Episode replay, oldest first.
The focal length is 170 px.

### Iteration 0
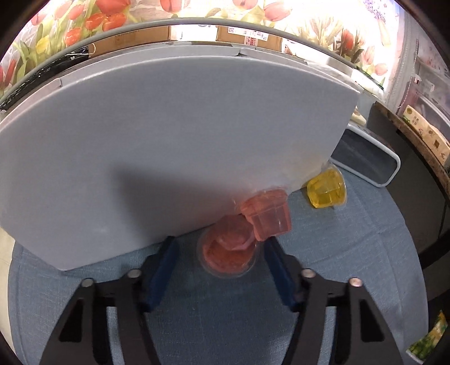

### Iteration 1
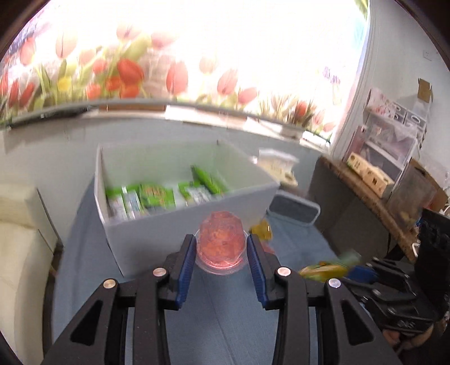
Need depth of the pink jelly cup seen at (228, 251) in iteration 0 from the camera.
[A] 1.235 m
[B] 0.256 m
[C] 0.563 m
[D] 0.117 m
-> [D] 0.117 m
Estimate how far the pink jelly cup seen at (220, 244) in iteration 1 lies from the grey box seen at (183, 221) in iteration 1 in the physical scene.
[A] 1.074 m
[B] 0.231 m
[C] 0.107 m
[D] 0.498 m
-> [C] 0.107 m
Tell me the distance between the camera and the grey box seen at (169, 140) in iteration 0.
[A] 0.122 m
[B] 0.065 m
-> [B] 0.065 m
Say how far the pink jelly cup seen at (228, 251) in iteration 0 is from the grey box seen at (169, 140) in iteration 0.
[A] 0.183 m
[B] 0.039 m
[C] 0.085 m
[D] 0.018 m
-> [C] 0.085 m
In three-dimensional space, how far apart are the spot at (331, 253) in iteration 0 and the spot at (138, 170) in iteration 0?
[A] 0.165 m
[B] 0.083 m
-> [A] 0.165 m
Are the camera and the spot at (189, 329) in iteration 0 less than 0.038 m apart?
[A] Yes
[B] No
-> [B] No
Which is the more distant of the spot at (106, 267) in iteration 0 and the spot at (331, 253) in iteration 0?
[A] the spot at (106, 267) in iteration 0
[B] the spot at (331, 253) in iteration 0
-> [B] the spot at (331, 253) in iteration 0
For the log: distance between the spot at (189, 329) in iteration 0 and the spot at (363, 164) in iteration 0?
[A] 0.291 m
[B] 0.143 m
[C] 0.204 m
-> [A] 0.291 m
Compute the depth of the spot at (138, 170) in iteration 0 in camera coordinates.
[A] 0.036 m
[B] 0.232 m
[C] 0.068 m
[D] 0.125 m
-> [C] 0.068 m
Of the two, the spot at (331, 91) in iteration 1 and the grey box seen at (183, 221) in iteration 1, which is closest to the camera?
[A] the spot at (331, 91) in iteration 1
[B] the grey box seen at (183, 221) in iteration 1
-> [B] the grey box seen at (183, 221) in iteration 1
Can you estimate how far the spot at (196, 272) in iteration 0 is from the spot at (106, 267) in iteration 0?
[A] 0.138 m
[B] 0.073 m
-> [B] 0.073 m
